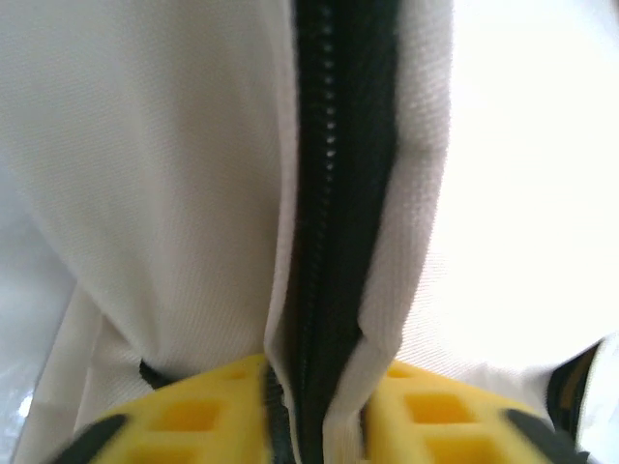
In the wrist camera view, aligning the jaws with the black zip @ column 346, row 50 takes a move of 0.1 inches right and 2.8 inches up.
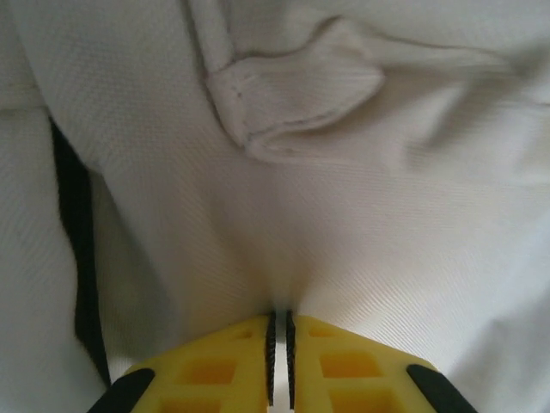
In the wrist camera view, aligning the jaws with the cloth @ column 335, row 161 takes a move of 0.4 inches right and 1.9 inches up.
